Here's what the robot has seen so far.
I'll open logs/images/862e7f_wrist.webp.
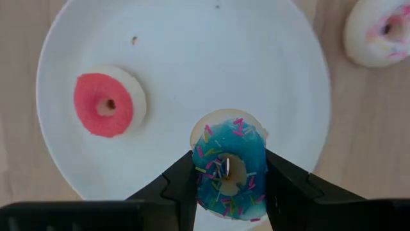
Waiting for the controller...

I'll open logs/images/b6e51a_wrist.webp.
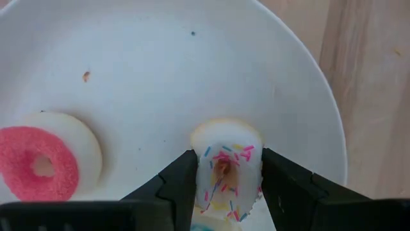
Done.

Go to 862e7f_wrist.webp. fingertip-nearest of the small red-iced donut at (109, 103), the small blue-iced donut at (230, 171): The small blue-iced donut.
